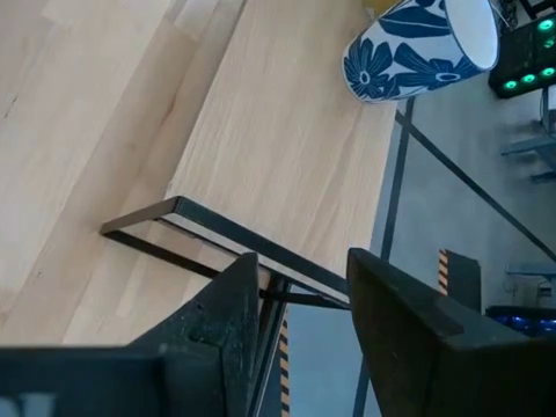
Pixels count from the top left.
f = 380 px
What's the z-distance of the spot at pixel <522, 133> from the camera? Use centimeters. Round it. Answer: 328
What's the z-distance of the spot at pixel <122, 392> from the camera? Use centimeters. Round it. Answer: 3
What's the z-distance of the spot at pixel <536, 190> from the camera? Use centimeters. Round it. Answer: 331
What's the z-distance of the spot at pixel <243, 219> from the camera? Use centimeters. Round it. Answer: 27
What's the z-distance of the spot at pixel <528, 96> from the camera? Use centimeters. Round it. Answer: 344
